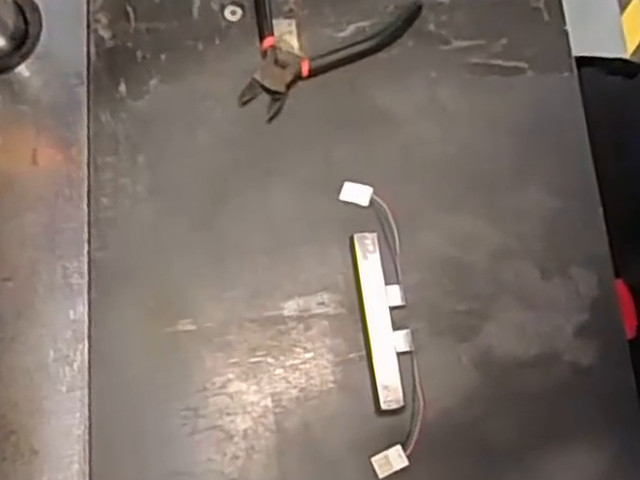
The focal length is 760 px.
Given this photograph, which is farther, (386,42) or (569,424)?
(386,42)

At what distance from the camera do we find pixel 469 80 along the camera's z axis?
464 millimetres

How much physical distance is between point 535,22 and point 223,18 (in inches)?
7.67

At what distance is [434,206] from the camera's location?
44.2 cm

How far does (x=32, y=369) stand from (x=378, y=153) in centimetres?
23.1

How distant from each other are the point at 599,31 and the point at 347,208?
1.211m

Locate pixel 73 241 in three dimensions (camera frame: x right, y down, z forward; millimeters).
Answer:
(-143, 1, 441)

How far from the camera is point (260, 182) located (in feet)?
1.464

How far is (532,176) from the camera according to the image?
0.445 metres

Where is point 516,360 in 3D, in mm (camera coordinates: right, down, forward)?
(107, 66, 416)

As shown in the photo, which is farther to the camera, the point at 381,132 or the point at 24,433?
the point at 381,132

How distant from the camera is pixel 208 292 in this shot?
43.2 cm

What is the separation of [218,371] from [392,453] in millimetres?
104

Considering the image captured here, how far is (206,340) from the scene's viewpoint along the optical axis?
424 millimetres

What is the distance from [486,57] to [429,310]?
164 mm

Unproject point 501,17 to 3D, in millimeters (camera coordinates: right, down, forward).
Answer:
(113, -139, 478)

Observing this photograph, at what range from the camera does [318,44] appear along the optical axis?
47.5 centimetres

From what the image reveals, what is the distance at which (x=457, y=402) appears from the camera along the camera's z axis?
410mm

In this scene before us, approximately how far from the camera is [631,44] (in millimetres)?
1423

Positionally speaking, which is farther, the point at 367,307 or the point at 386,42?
the point at 386,42

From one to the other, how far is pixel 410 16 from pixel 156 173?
7.21 inches
